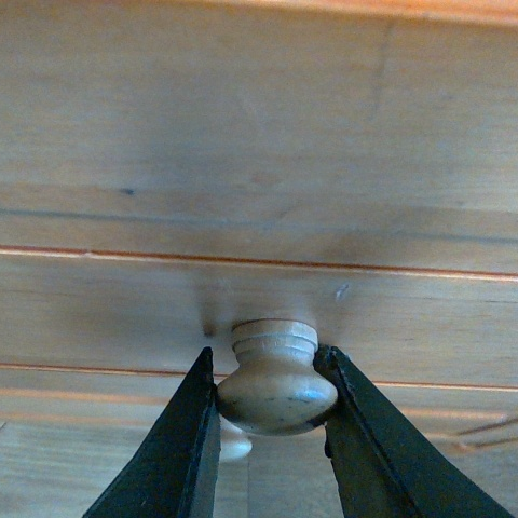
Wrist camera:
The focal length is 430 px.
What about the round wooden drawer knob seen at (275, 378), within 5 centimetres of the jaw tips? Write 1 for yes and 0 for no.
1

